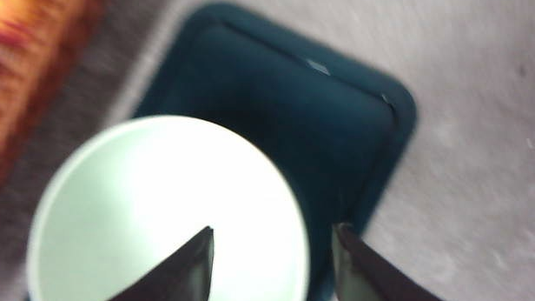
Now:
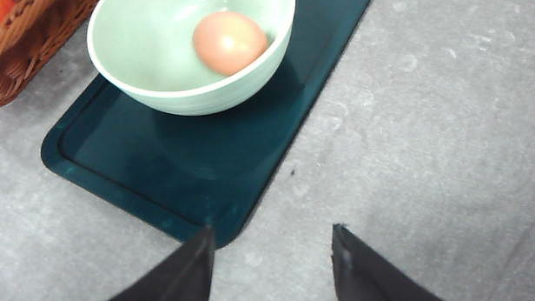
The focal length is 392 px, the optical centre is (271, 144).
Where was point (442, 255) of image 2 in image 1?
out of view
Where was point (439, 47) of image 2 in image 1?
[482, 247]
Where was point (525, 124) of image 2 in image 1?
out of view
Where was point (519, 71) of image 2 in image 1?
out of view
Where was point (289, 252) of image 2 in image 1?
out of view
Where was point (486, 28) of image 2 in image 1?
out of view
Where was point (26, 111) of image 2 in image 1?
out of view
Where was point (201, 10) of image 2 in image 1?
[178, 181]
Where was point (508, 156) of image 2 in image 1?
out of view
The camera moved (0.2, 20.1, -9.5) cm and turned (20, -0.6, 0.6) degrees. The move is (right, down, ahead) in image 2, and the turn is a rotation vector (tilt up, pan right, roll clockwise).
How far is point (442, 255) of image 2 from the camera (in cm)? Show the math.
Same point in image 1: out of view, so can't triangulate
Depth ≈ 22.0 cm
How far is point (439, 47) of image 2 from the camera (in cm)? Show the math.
Same point in image 1: (482, 247)
Lens distortion: small
Without the rotation = (482, 247) rotated by (-20, 0.6, -0.6) degrees = (527, 414)
Disparity in y = 414 - 47 = 367 px
Pixels from centre = 414 - 144 = 270 px
Depth = (focal length · move down - pixels from centre · move ahead) / disparity = (392 · 20.1 - 270 · (-9.5)) / 367 = (7879.2 - (-2565)) / 367 = 10444.2 / 367 = 28.5 cm
